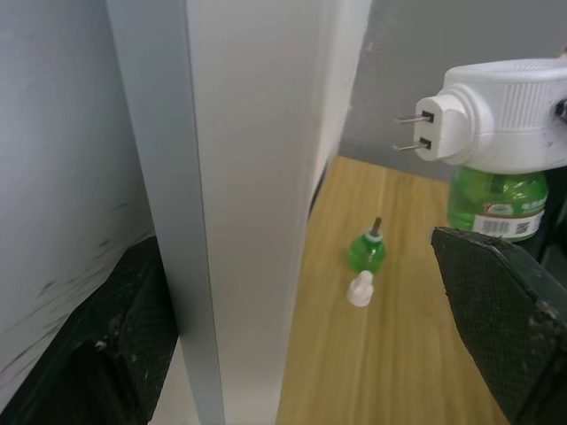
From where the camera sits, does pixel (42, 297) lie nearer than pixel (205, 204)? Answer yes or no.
no
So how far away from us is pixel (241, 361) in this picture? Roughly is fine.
9 centimetres
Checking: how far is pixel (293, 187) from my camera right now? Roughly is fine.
6 centimetres
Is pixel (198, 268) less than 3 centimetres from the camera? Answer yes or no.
no
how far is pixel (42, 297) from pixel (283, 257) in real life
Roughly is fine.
6 centimetres
